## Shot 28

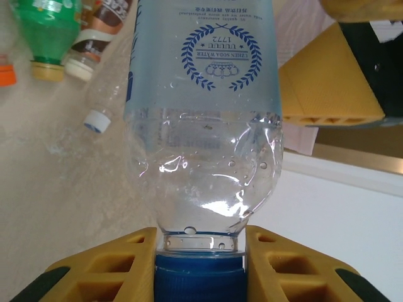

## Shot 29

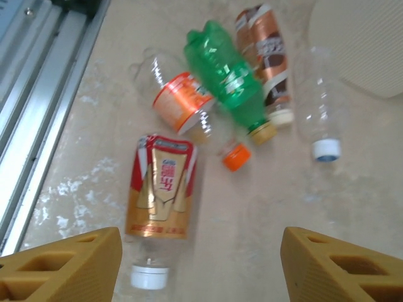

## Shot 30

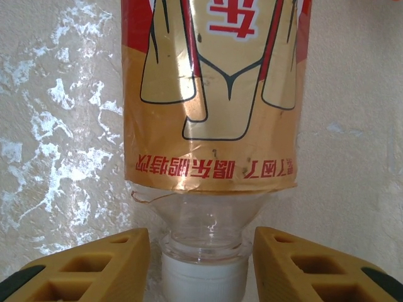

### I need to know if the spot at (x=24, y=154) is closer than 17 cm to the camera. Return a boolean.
True

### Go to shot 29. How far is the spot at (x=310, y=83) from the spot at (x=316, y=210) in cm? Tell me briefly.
approx 16.8 cm

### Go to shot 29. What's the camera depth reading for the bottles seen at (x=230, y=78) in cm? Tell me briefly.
It's roughly 27.8 cm from the lens.

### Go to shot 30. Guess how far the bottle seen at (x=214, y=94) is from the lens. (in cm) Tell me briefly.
I'd estimate 6.1 cm.

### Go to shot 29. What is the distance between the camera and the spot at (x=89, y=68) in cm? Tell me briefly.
It's about 29.6 cm away.

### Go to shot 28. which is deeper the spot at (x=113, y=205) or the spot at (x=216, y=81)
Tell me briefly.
I think the spot at (x=113, y=205).

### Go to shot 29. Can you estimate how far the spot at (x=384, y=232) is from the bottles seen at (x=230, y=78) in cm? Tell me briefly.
Roughly 29.6 cm in a straight line.

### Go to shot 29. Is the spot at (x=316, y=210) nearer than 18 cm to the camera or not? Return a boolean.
False

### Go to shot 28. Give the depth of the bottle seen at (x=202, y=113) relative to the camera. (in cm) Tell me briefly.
8.2 cm or so.

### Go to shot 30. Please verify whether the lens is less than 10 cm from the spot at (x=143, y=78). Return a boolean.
True

